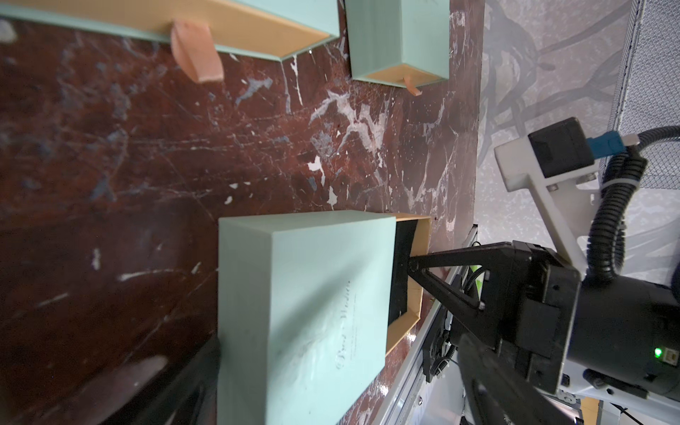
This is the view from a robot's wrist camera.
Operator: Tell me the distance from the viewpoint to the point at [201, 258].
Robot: 9.3 cm.
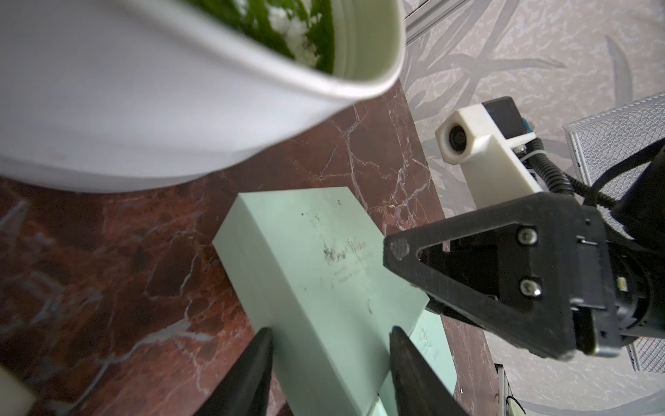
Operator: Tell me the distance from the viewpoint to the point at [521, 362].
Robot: 53.2 cm.
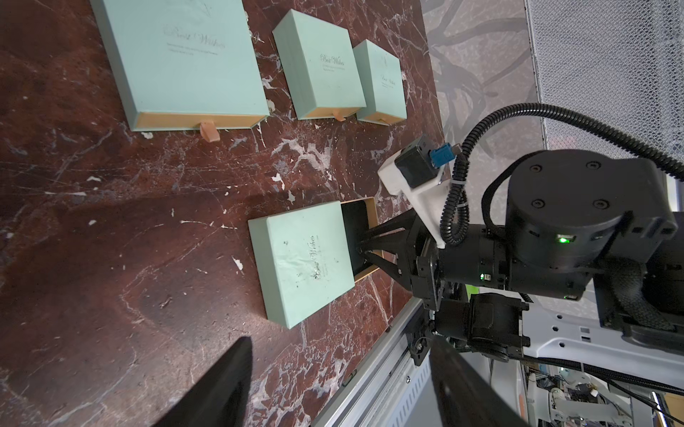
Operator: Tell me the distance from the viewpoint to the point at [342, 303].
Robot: 30.4 cm.
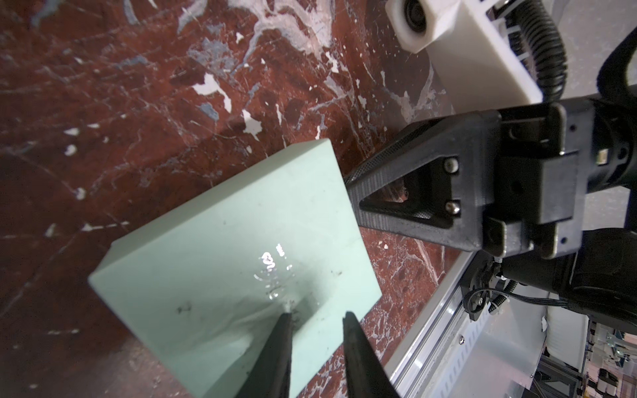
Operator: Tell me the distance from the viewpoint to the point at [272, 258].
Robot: 9.0 cm.
